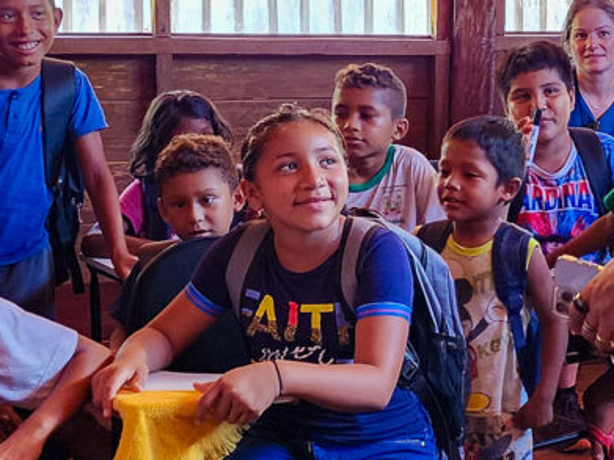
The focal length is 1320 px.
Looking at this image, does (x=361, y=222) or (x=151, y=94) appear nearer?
(x=361, y=222)

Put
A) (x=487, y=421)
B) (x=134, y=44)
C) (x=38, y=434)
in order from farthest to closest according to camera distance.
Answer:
1. (x=134, y=44)
2. (x=487, y=421)
3. (x=38, y=434)

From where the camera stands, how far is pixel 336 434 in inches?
90.1

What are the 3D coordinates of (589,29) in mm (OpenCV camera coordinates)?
(897, -637, 4140)

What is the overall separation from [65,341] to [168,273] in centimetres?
44

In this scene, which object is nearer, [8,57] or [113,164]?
[8,57]

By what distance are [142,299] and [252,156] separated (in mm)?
483

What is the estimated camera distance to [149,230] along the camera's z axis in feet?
12.5

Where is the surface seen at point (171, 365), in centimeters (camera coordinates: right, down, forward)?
(-25, 25, 251)

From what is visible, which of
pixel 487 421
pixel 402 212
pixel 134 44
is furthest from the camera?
pixel 134 44

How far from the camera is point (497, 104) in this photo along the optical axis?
17.0 ft

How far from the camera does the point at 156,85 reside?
4.90m

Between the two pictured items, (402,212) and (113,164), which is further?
(113,164)

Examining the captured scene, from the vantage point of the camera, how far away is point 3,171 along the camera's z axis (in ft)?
12.0

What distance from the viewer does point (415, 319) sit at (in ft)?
7.80

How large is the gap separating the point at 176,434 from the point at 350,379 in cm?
29

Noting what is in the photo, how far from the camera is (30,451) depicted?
2.09 meters

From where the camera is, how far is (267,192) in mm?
2321

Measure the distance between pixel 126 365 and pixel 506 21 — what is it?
340 centimetres

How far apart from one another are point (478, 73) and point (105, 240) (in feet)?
6.51

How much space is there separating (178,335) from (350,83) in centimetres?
126

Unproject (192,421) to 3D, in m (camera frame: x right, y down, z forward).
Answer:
(-0.18, 0.30, 2.11)

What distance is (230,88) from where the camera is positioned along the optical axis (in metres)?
4.99
